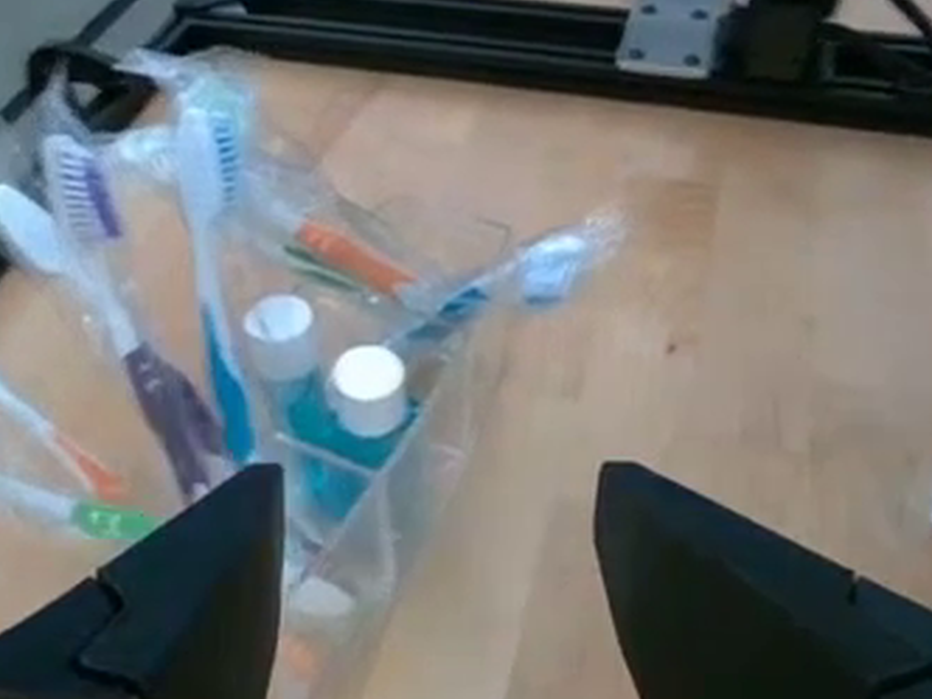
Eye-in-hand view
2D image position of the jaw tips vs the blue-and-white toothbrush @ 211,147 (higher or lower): Lower.
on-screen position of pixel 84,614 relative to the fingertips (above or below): Below.
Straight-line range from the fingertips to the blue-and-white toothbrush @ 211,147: 6.0 inches.
